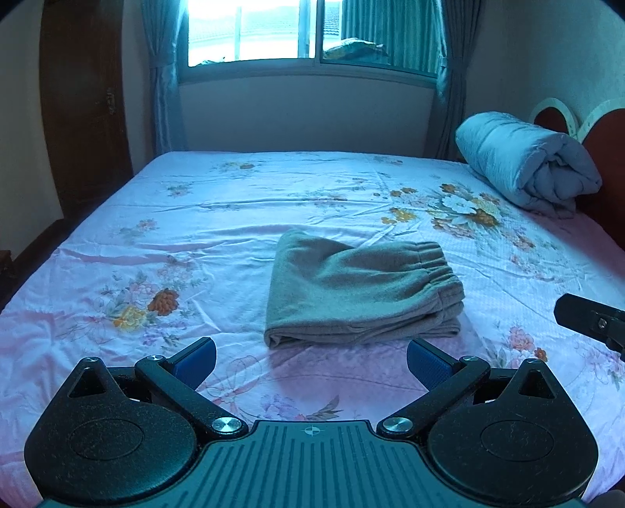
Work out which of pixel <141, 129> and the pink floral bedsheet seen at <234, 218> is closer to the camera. The pink floral bedsheet seen at <234, 218>
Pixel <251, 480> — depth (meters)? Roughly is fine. 0.04 m
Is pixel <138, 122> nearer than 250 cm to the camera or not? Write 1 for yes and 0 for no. 1
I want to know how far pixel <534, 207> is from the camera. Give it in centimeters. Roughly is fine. 83 cm
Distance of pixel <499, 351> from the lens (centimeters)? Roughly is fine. 38 cm
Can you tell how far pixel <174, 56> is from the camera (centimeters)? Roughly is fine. 120 cm
